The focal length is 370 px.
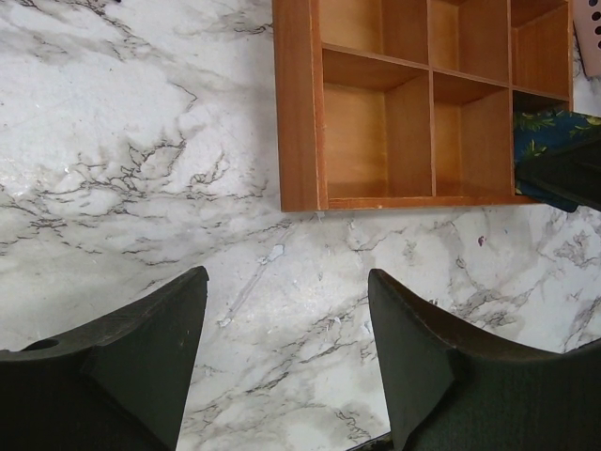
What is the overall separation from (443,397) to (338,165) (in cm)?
20.4

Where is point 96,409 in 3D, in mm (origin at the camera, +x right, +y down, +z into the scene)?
(-40, 34, 70)

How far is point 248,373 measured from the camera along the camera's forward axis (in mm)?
234

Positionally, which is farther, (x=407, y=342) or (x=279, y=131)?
(x=279, y=131)

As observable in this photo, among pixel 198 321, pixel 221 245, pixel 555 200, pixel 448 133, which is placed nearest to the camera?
pixel 198 321

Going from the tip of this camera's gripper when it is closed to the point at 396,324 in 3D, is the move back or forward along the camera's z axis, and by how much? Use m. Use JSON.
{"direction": "back", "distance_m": 0.045}

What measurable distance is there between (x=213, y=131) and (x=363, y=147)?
110 millimetres

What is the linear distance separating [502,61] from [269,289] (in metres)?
0.245

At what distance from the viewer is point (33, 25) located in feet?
0.586

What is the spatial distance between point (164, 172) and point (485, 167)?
0.799 feet

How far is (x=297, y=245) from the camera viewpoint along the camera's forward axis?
0.248 m

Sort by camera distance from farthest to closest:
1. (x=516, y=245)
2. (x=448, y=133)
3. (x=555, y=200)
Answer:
(x=516, y=245) > (x=448, y=133) > (x=555, y=200)

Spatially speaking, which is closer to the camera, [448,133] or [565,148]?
[565,148]

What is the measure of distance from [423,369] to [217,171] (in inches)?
6.84

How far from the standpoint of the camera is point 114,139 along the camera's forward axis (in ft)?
0.642

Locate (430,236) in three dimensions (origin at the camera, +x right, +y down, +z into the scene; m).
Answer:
(0.106, 0.005, 0.306)

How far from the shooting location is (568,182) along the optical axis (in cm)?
25.6

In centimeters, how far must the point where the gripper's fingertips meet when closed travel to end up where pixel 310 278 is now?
10.6

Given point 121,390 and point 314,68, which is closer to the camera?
point 121,390

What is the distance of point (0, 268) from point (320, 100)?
0.180 m

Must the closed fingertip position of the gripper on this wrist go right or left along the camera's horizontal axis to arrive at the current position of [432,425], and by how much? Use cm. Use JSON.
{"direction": "right", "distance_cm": 3.4}

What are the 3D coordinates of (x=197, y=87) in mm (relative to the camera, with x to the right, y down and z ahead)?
(-62, -84, 216)

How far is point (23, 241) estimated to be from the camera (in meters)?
0.178

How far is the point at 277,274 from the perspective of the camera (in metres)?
0.242

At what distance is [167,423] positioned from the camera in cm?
10.6

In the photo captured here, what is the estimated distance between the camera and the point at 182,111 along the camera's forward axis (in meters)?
0.212

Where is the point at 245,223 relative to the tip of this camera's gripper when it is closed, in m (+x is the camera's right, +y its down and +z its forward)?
(-0.030, -0.023, 0.082)
